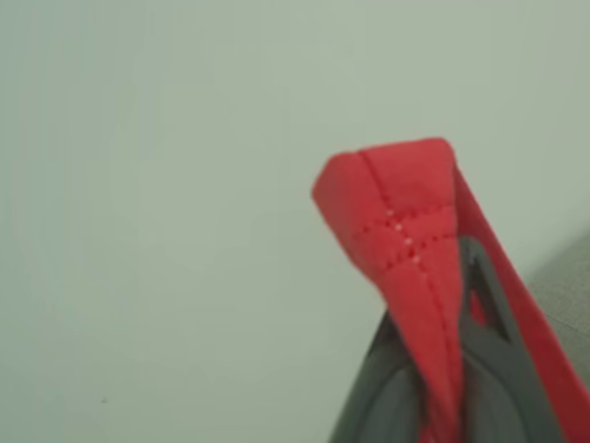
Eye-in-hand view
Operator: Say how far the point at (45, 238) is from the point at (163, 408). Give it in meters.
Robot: 0.170 meters
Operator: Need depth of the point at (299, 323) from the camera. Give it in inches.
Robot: 21.8 inches
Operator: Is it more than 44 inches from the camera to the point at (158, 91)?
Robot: No
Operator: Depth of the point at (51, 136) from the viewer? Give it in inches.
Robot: 17.1 inches
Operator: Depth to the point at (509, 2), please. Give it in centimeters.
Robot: 57.7 centimeters
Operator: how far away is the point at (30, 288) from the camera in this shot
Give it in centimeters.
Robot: 45.0 centimeters
